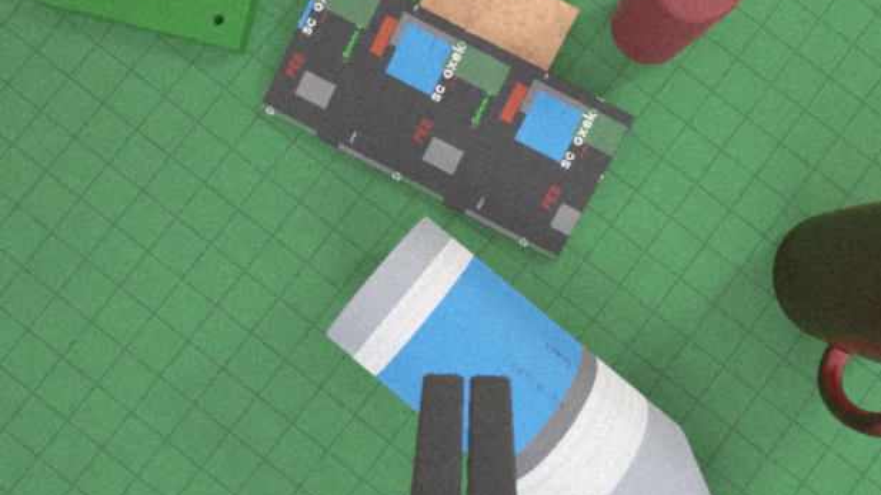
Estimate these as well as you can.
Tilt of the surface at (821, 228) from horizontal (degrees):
86
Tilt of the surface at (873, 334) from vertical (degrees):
1
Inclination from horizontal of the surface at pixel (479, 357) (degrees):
8
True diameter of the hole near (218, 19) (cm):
0.5
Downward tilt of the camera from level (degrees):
89
